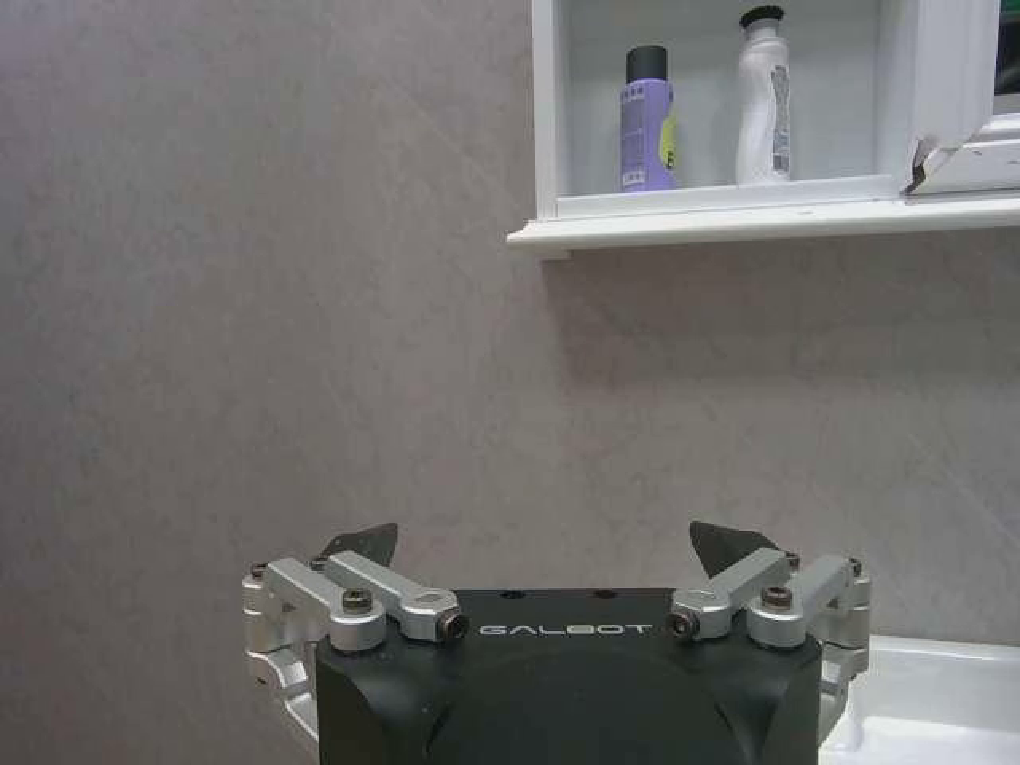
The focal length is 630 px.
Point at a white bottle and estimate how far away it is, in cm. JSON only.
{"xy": [762, 152], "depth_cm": 43.4}
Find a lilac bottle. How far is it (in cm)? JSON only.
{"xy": [646, 99], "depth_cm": 44.3}
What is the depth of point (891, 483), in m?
0.571
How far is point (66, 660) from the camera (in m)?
0.737
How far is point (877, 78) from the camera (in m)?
0.470
